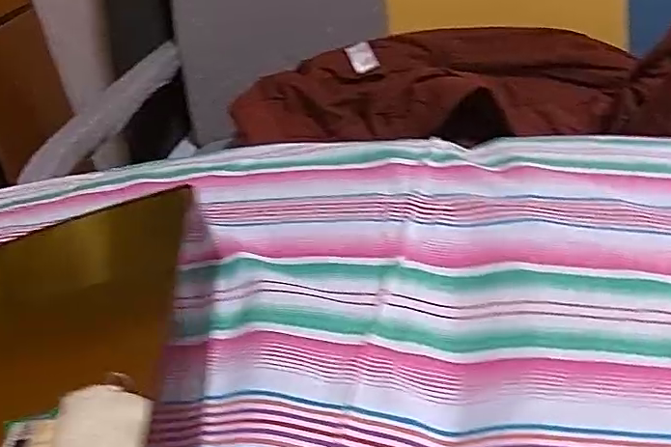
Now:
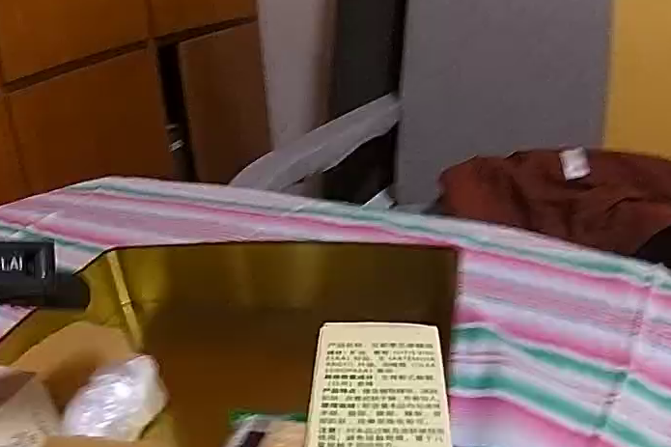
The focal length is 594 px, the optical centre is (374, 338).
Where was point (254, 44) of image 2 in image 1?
[35, 31]
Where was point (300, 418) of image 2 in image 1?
[56, 413]
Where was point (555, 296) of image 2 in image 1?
[321, 202]
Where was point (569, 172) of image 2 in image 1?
[357, 67]
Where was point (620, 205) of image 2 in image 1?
[414, 86]
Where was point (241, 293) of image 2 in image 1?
[15, 295]
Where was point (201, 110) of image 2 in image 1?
out of view
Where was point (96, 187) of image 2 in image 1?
out of view
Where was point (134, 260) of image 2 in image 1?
out of view
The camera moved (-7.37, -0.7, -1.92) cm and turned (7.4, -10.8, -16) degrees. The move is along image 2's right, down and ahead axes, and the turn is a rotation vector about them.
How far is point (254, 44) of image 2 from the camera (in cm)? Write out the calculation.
Match in image 1: (35, 31)
Lens distortion: too large to triangulate
Depth by eye ≈ 136.5 cm
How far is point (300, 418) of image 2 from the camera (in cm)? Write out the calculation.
Match in image 1: (56, 413)
Lens distortion: too large to triangulate
Depth by eye ≈ 29.6 cm
